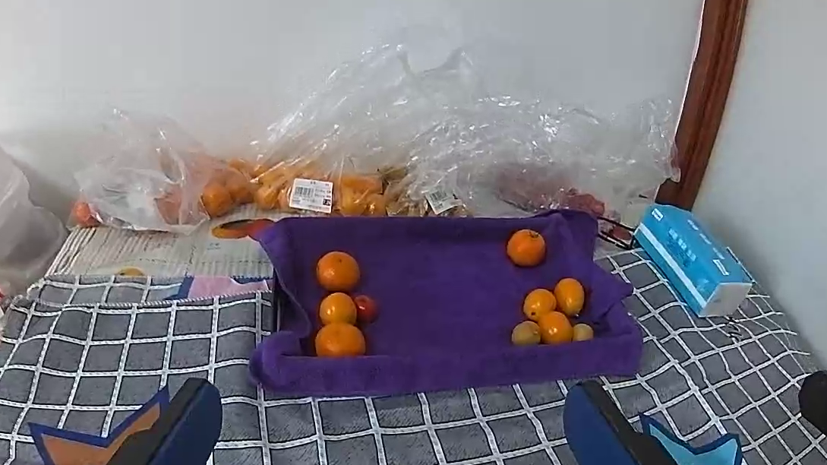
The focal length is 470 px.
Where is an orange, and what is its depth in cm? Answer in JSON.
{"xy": [339, 337], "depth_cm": 36.4}
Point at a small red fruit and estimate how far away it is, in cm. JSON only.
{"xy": [364, 303], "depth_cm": 41.5}
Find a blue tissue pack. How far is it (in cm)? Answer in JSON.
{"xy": [706, 275], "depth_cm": 44.5}
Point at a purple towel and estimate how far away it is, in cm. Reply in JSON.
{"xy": [445, 286], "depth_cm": 47.6}
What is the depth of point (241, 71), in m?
0.555
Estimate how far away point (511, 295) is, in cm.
47.0
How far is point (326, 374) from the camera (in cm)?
34.0
